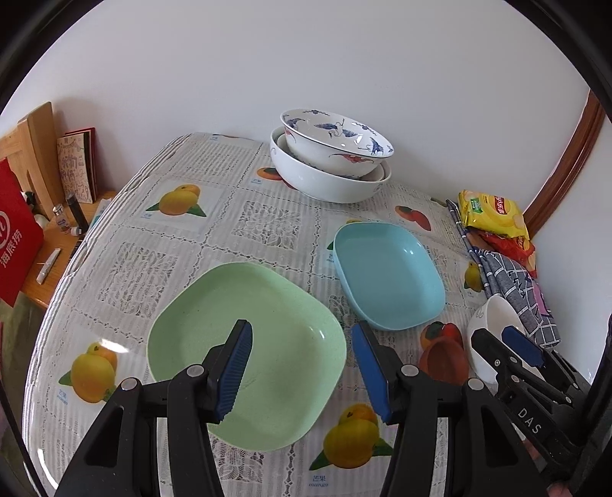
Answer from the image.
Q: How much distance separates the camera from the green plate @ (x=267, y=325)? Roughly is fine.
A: Close to 21 cm.
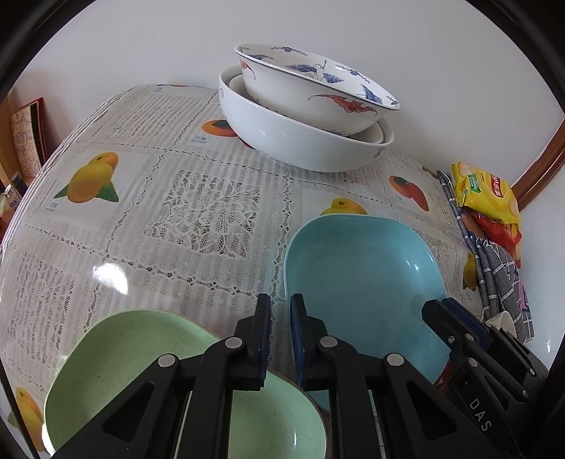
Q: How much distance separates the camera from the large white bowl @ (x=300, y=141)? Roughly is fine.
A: Close to 15 cm.
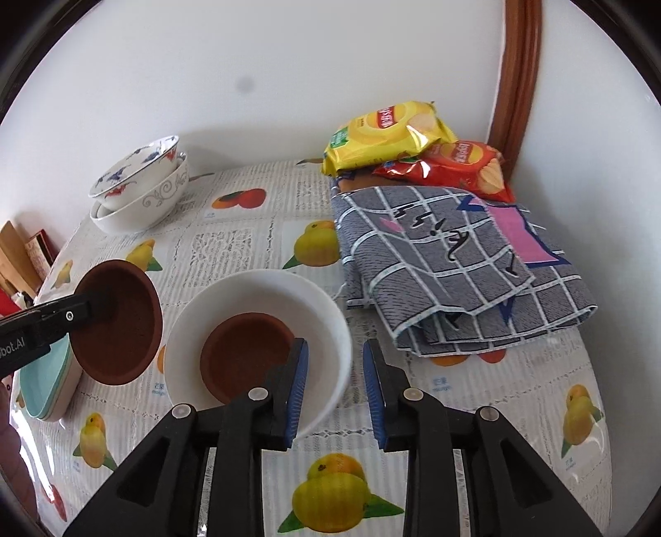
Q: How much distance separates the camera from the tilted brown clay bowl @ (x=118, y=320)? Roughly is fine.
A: Close to 11 cm.
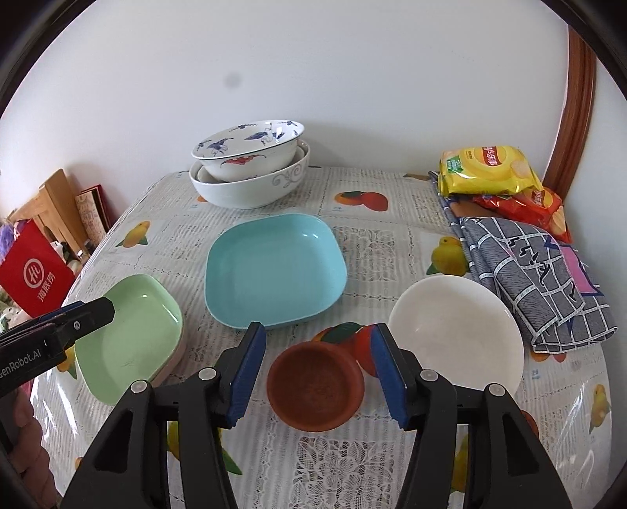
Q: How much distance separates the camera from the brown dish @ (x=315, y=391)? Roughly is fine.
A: Close to 18 cm.
